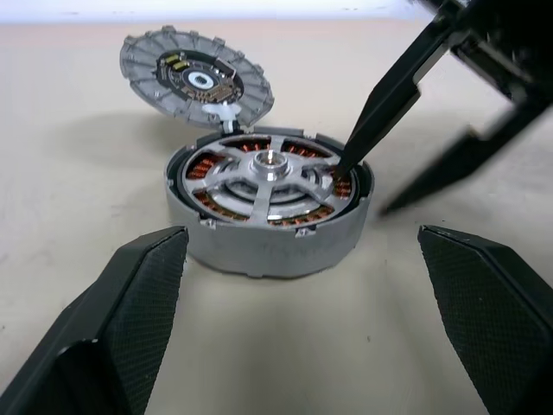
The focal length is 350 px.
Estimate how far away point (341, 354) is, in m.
0.108
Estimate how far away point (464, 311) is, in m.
0.079
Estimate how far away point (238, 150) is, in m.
0.164
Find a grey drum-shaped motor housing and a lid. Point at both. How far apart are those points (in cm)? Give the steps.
Grey drum-shaped motor housing: pixel (229, 246), depth ~ 12.1 cm
Lid: pixel (199, 81), depth ~ 19.9 cm
Offset in the image plane ~ 9.1 cm
Depth offset = 19.9 - 12.1 = 7.8 cm
Straight-line distance = sqrt(offset in the image plane**2 + depth offset**2) = sqrt(9.1**2 + 7.8**2) = 12.0 cm
